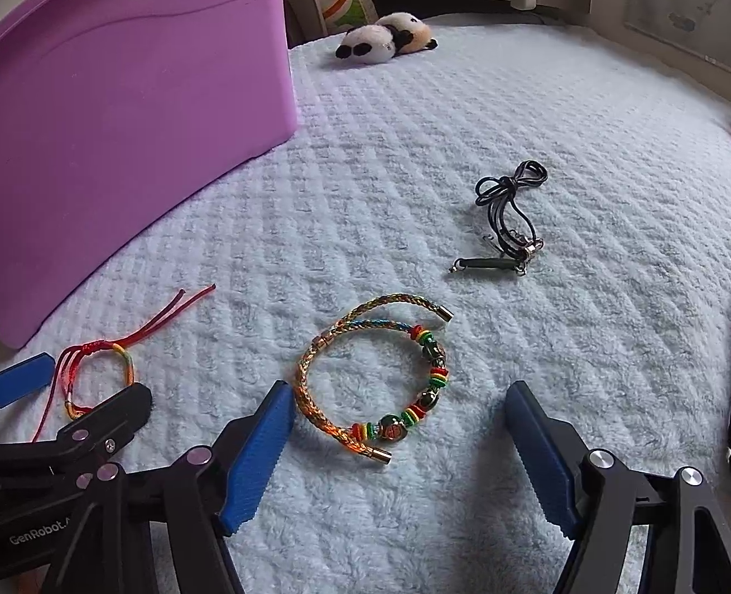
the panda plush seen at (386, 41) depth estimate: 32.5 cm
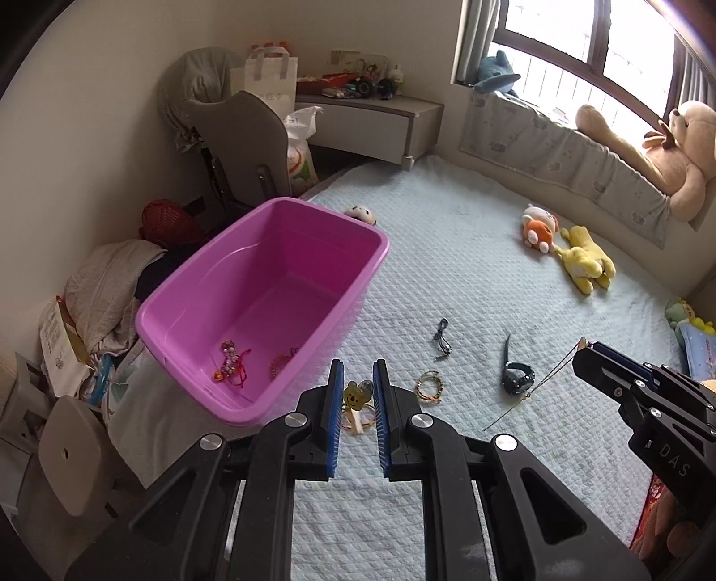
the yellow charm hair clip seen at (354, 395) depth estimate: 12.3 cm
